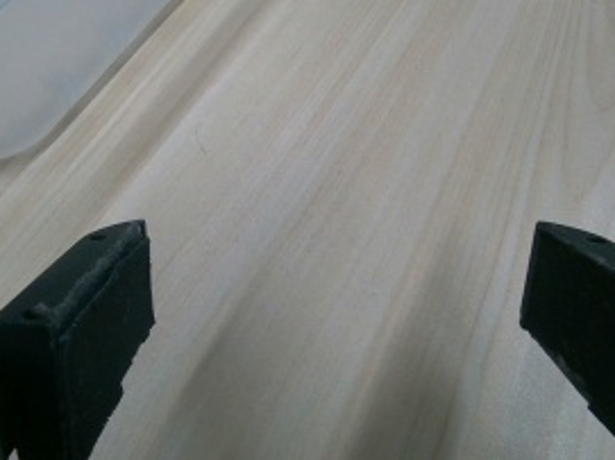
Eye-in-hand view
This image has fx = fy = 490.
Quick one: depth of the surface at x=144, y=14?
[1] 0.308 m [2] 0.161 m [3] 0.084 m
[2] 0.161 m
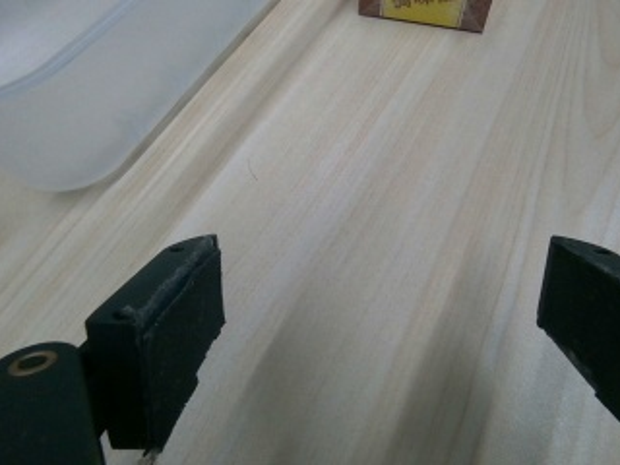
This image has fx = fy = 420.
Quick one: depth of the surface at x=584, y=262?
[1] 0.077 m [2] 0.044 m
[1] 0.077 m
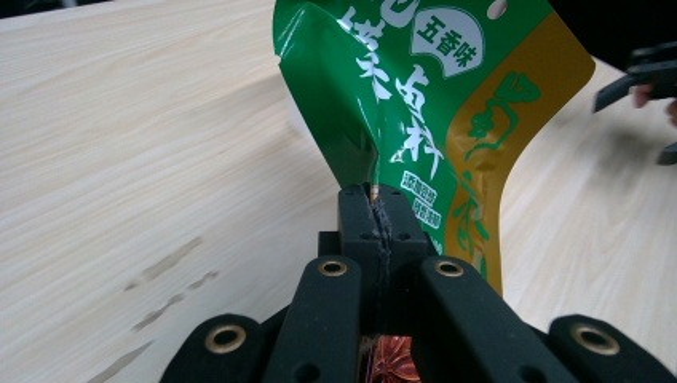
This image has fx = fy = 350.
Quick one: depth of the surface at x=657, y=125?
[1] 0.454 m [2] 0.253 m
[1] 0.454 m
